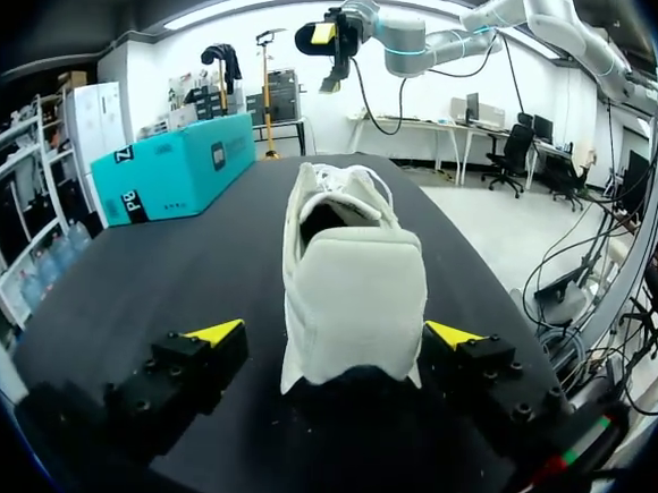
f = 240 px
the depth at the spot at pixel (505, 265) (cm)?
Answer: The spot at pixel (505, 265) sits 132cm from the camera.
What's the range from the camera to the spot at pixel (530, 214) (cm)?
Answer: The estimated depth of the spot at pixel (530, 214) from the camera is 194cm.
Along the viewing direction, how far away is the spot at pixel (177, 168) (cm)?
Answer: The spot at pixel (177, 168) appears at a camera distance of 32cm.
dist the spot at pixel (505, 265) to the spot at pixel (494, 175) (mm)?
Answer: The straight-line distance between the spot at pixel (505, 265) and the spot at pixel (494, 175) is 1960mm.
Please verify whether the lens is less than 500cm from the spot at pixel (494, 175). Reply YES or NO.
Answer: YES.
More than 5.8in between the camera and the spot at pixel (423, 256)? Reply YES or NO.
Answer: YES.
